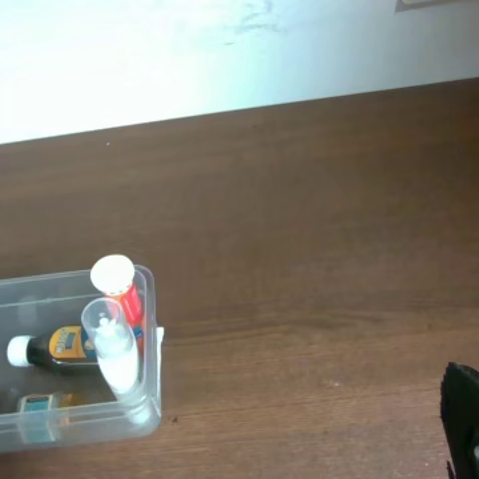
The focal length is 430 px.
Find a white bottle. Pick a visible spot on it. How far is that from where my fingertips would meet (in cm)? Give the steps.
Where the fingertips would meet: at (197, 396), depth: about 9.5 cm
White bottle: at (103, 318), depth: about 31.0 cm
Forward = object depth - fingertip depth = 31.0 - 9.5 = 21.5 cm
Right of the fingertips: about -6.8 cm
Down from the fingertips: about 2.3 cm
Straight-line distance = sqrt(forward^2 + right^2 + down^2) = sqrt(21.5^2 + (-6.8)^2 + 2.3^2) = 22.7 cm
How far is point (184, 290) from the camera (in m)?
0.492
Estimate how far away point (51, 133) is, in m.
0.731
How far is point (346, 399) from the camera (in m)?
0.392
